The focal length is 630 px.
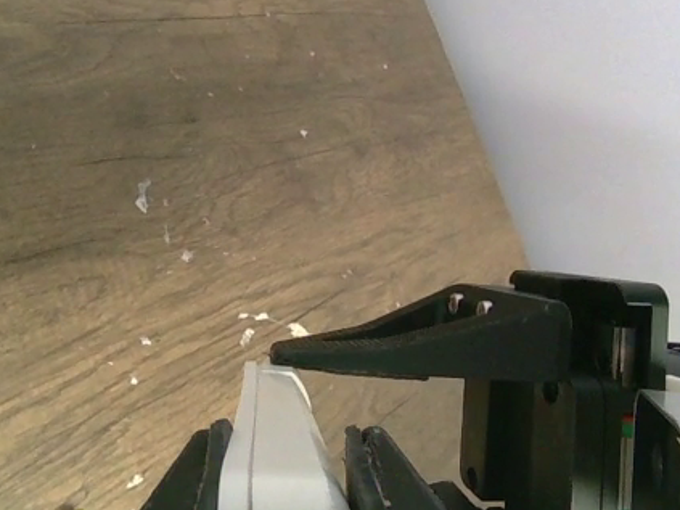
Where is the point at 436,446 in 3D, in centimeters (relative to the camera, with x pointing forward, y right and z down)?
(54.2, 8.0, 16.0)

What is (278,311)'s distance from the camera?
0.44 m

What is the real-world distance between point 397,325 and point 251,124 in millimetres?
298

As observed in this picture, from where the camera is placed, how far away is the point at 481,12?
772 mm

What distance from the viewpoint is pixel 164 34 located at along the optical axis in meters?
0.42

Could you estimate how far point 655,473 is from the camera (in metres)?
0.13

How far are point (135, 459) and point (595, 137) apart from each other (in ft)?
2.07

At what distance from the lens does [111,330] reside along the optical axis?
34.0 cm

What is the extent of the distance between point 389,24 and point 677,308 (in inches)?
18.24

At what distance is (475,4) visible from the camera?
77.4 centimetres

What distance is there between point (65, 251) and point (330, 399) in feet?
0.72

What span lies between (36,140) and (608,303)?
0.30 m

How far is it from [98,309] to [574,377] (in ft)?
0.83

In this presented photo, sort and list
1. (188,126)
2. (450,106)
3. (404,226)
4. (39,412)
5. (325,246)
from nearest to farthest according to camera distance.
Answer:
(39,412), (188,126), (325,246), (404,226), (450,106)

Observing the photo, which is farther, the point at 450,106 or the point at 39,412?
the point at 450,106

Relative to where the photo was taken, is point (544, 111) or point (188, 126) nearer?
point (188, 126)

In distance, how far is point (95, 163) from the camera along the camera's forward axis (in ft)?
1.17

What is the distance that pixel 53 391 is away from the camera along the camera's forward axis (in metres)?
0.31

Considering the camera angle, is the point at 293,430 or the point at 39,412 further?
the point at 39,412

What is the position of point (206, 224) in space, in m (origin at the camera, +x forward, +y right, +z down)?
(0.411, -0.088, -0.020)

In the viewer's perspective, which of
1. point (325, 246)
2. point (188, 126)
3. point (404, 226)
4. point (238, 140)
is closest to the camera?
point (188, 126)

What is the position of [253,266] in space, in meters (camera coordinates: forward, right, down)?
(0.434, -0.061, 0.008)

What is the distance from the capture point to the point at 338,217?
0.52 m
